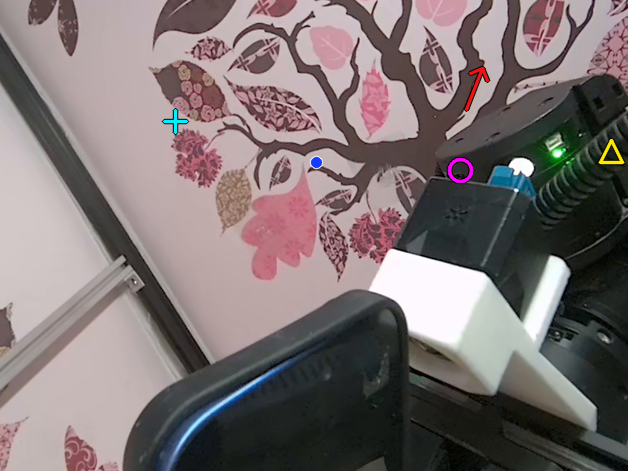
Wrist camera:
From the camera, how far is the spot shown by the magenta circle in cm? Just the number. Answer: 23.9
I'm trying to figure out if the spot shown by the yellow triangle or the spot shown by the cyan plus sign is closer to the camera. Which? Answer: spot shown by the yellow triangle
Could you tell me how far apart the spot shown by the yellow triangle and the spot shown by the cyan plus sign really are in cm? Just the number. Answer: 71.3
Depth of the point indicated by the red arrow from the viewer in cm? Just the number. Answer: 65.2
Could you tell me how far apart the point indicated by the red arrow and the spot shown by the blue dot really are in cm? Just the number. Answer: 22.9
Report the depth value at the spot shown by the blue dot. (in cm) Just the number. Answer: 75.7
